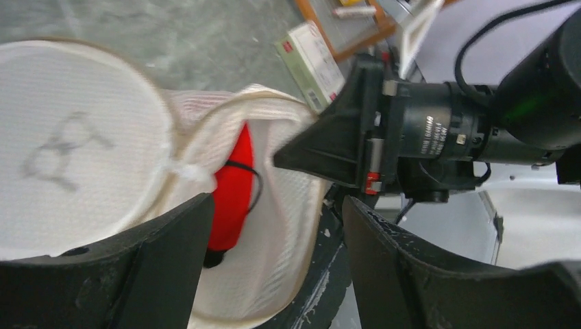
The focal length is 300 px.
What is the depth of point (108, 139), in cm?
20.6
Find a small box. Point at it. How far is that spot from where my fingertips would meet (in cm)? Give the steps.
Where the fingertips would meet: pixel (277, 201), depth ≈ 14.9 cm
Small box: pixel (303, 49), depth ≈ 36.5 cm
Ahead = object depth - fingertip depth = 36.5 - 14.9 = 21.6 cm
Right of the fingertips ≈ 2.4 cm
Down from the fingertips ≈ -16.2 cm
Distance = sqrt(ahead^2 + right^2 + down^2) = sqrt(21.6^2 + 2.4^2 + (-16.2)^2) = 27.1 cm
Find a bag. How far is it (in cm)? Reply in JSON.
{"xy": [112, 153], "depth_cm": 20.4}
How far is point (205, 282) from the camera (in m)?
0.236
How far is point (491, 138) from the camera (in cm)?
19.7
